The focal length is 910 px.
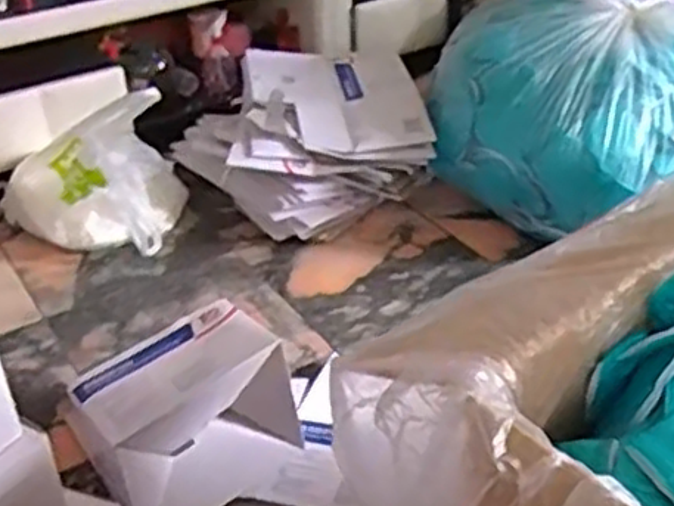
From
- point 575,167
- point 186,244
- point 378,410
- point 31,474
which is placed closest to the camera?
point 378,410

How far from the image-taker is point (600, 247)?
864 mm

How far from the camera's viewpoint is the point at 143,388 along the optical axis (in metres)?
1.23

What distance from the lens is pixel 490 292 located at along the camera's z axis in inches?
33.71

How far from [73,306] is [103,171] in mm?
264

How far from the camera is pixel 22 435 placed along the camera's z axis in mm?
947

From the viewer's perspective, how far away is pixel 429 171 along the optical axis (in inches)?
74.23

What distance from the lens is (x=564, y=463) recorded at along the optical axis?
0.64m

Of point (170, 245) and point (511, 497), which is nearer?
point (511, 497)

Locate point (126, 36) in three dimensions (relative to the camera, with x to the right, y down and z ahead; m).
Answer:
(-0.480, -0.494, 2.095)

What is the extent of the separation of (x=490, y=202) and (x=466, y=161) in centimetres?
9.4

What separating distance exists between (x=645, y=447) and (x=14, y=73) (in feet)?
4.96

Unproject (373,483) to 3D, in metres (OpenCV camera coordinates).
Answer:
(0.033, 0.203, 0.806)

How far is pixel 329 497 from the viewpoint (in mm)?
1249

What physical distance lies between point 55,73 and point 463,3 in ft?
3.37

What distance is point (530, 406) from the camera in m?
0.78

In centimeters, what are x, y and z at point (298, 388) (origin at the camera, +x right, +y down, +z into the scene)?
(-6.1, 21.5, 145.5)

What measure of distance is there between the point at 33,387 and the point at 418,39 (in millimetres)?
1335

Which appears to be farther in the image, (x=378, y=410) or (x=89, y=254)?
(x=89, y=254)

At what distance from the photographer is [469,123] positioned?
177.8 cm

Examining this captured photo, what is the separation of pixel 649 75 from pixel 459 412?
1.20 metres

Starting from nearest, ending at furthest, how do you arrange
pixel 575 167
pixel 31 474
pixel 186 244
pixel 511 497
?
pixel 511 497
pixel 31 474
pixel 575 167
pixel 186 244

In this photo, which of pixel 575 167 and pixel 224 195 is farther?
pixel 224 195
